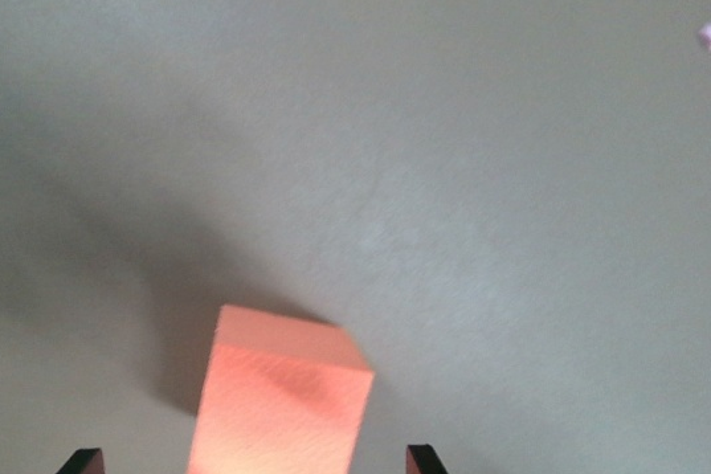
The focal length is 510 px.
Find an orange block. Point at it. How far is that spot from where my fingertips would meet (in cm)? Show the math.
Where the fingertips would meet: pixel (256, 453), depth ≈ 16.4 cm
Orange block: pixel (289, 380), depth ≈ 18.6 cm
Forward = object depth - fingertip depth = 18.6 - 16.4 = 2.2 cm
Right of the fingertips ≈ 1.0 cm
Down from the fingertips ≈ -1.9 cm
Total distance = sqrt(forward^2 + right^2 + down^2) = sqrt(2.2^2 + 1.0^2 + (-1.9)^2) = 3.1 cm
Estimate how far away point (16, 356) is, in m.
0.236
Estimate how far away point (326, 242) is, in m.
0.237
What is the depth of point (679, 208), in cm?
24.6
